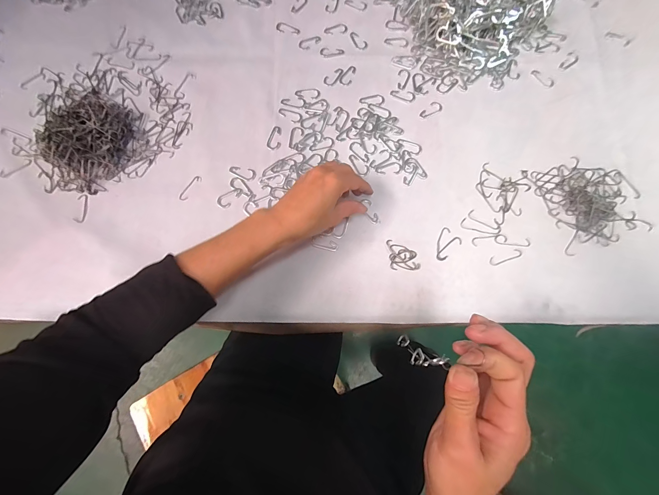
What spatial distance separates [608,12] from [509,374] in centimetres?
61.4

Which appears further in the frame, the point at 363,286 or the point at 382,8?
the point at 382,8

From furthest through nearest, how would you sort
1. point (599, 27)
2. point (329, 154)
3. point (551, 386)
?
1. point (551, 386)
2. point (599, 27)
3. point (329, 154)

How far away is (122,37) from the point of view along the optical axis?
45.1cm

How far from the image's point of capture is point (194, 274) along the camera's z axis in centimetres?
26.9

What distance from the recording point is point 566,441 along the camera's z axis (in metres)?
1.015

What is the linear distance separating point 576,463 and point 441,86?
1.292 metres

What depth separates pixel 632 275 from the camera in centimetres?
37.4

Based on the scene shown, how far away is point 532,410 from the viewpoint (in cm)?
105.4

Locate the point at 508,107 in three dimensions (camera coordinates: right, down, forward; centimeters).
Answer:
(25.9, -20.2, 42.8)

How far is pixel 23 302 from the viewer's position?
0.360m

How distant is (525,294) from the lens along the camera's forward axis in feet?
1.197

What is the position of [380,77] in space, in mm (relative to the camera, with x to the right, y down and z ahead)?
(77, -254, 441)

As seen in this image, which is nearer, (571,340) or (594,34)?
(594,34)

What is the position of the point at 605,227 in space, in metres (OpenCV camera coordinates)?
(0.362, -0.027, 0.386)

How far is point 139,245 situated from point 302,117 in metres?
0.281

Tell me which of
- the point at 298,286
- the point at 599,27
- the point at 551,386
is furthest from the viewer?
the point at 551,386

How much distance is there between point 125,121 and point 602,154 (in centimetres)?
66.6

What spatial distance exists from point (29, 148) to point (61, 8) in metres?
0.243

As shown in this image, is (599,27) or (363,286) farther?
(599,27)

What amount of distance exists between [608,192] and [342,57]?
1.379 ft

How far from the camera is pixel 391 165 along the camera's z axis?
411 mm

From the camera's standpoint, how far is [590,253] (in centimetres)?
37.9
